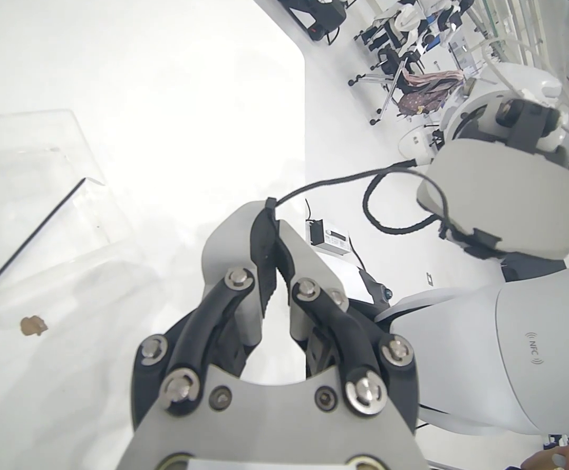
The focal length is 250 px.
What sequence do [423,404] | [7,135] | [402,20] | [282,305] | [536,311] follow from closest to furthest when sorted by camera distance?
1. [7,135]
2. [282,305]
3. [536,311]
4. [423,404]
5. [402,20]

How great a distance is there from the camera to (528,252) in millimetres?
87

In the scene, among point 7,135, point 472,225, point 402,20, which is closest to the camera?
point 472,225

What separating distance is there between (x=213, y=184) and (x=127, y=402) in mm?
197

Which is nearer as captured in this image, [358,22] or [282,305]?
[282,305]

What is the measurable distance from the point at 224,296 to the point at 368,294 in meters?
0.892

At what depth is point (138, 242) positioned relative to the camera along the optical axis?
196mm

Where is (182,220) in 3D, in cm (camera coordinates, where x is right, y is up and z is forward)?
(-9.4, 1.4, 23.0)

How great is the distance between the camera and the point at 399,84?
2675mm

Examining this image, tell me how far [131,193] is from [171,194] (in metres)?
0.035

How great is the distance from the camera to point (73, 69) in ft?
0.612

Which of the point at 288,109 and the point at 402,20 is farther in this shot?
the point at 402,20

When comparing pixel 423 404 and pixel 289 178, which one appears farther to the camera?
pixel 423 404

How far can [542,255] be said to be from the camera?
8.5 centimetres

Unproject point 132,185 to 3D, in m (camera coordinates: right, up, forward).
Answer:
(-0.128, 0.041, 0.203)

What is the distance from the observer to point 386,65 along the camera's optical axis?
106.89 inches

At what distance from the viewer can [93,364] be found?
158 mm

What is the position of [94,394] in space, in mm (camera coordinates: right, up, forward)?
(-122, -102, 154)

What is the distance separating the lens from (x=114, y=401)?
161 mm

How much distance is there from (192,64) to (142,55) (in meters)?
0.062

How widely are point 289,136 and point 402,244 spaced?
7.443ft

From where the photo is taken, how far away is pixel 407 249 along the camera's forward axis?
94.17 inches

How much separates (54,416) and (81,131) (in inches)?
7.73
